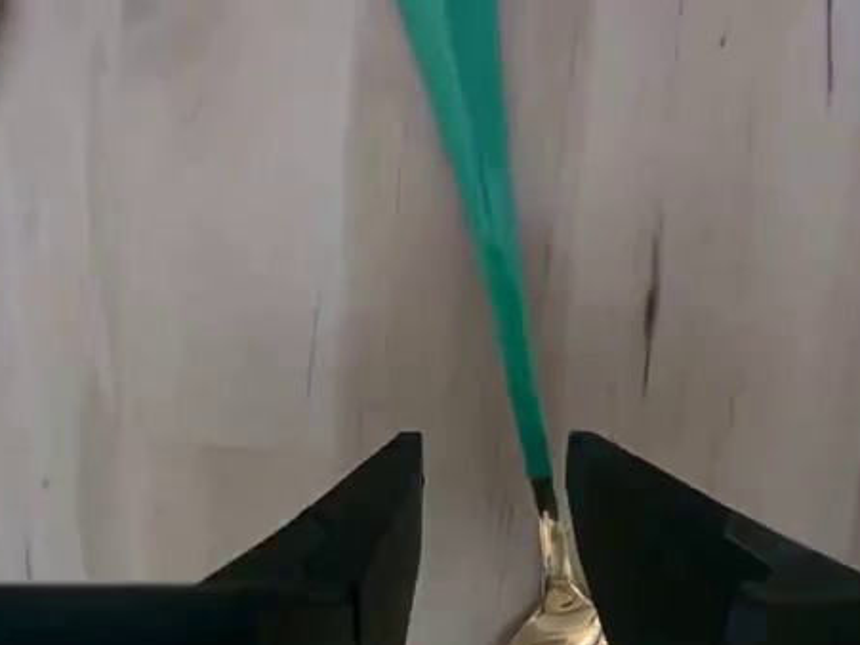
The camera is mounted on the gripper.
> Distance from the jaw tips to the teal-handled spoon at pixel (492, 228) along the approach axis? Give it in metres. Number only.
0.022
